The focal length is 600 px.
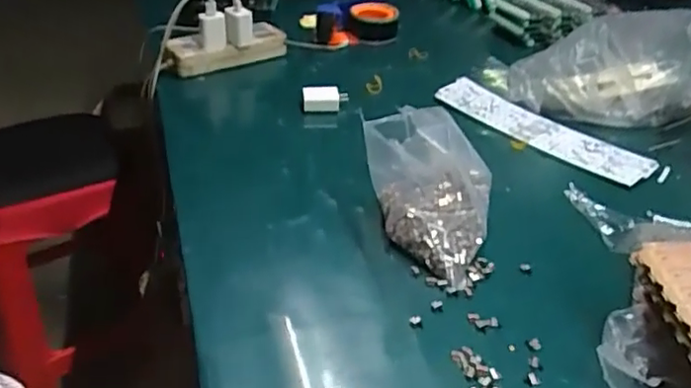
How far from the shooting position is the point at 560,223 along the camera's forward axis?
64.8 cm

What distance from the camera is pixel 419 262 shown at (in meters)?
0.561

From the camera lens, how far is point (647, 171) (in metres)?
0.733

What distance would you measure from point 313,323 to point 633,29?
73.2 cm

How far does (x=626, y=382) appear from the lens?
1.497 ft

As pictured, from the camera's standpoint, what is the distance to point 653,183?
0.719 metres

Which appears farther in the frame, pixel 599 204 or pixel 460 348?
pixel 599 204

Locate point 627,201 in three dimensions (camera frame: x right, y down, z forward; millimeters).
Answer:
(306, 8, 675)

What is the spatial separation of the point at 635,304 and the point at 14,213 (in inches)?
37.73

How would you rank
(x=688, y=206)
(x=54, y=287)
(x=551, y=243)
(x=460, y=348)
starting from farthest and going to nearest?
(x=54, y=287) > (x=688, y=206) > (x=551, y=243) > (x=460, y=348)

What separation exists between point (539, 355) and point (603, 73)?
21.90 inches

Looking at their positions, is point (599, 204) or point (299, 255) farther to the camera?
point (599, 204)

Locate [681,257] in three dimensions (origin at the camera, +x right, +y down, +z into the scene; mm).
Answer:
(251, 47, 468)

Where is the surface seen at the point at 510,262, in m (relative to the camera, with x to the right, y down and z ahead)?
(0.154, 0.064, 0.577)

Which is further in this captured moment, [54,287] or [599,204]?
[54,287]

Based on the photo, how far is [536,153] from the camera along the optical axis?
764mm

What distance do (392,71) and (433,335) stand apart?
63.5cm

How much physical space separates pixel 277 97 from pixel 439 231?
42.4 cm

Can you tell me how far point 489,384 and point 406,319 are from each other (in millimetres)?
84

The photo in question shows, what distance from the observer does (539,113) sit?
2.795ft

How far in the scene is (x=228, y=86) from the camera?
94.7cm

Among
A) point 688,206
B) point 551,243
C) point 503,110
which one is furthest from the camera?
point 503,110

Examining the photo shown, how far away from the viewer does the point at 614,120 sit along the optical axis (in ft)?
2.763
